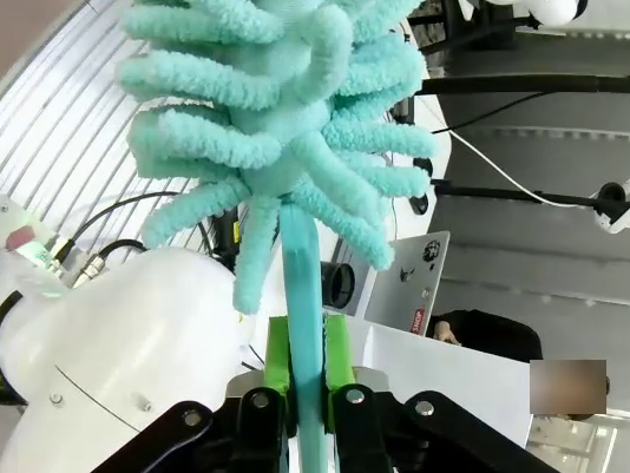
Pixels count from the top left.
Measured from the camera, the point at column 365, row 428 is 0.3 feet away.
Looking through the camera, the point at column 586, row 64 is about 9.1 feet away.
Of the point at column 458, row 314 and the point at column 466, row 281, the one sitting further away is the point at column 466, row 281.
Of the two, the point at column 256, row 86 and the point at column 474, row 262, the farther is the point at column 474, row 262.
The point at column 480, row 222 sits 8.7 feet from the camera.
